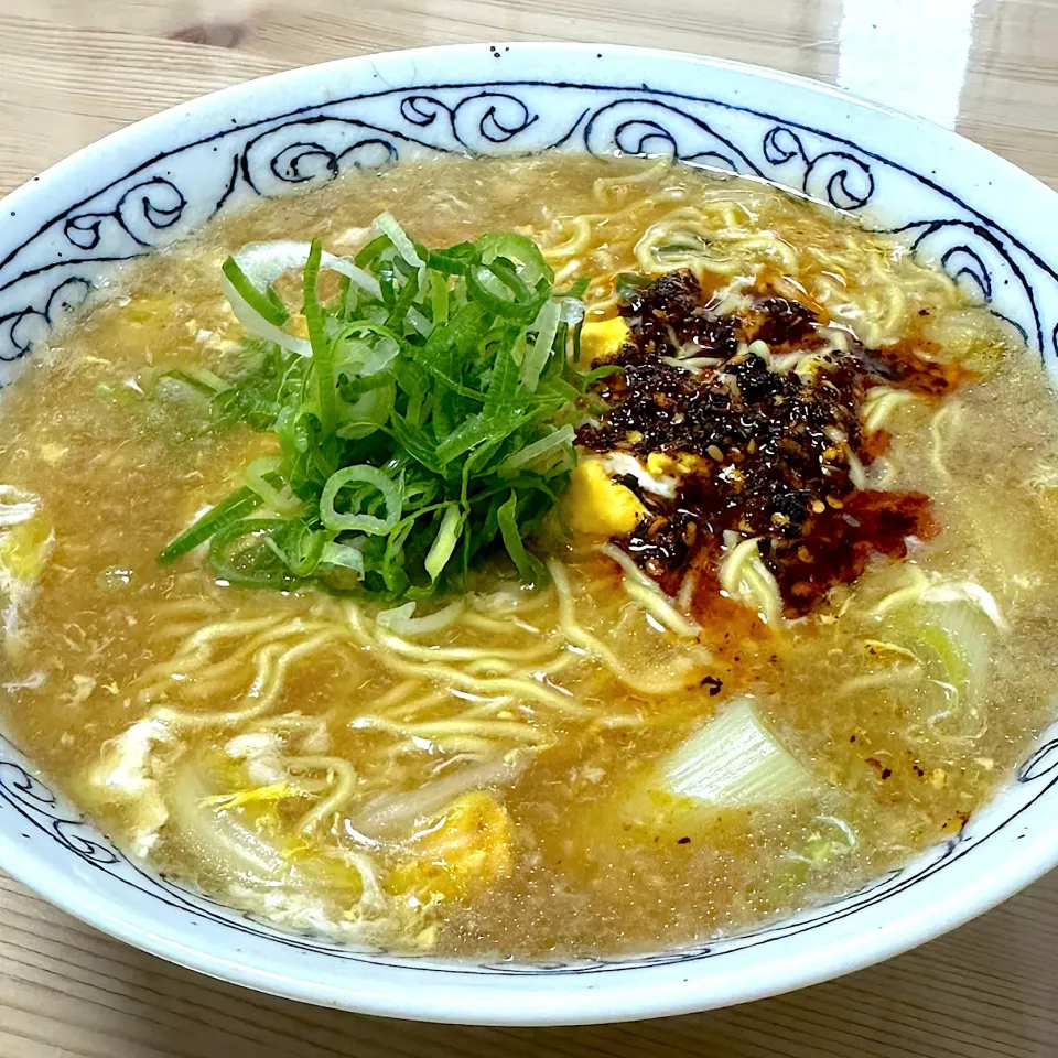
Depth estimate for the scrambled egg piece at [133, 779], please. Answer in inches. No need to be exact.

about 11 inches

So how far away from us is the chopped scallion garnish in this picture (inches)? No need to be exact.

about 12 inches

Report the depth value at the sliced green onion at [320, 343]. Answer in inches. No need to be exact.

about 12 inches

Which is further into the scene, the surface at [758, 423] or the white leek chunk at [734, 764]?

the surface at [758, 423]

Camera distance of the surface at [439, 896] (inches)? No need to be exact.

about 11 inches

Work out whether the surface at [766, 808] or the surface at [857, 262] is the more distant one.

the surface at [857, 262]

